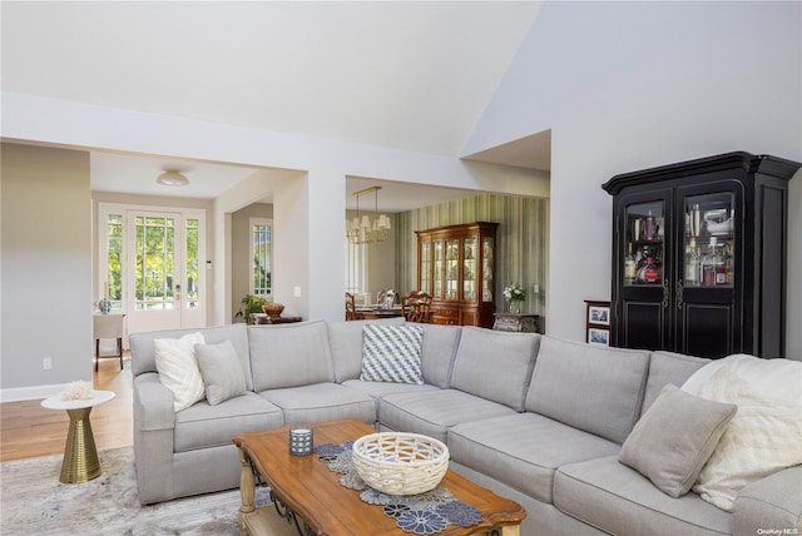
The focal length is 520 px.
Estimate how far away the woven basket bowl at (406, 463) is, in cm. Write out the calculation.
Opposite edges: (352, 461), (449, 467)
Physical size ≈ 33.6 cm
Size in pixels = sqrt((449 - 352)^2 + (467 - 461)^2) = 97 px
Distance from the camera = focal length * physical size / size in pixels = 520 * 33.6 / 97 = 180.1 cm
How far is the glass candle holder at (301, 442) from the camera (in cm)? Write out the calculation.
Opposite edges: (301, 427), (301, 456)
Physical size ≈ 12.4 cm
Size in pixels = 456 - 427 = 29 px
Distance from the camera = focal length * physical size / size in pixels = 520 * 12.4 / 29 = 222.3 cm
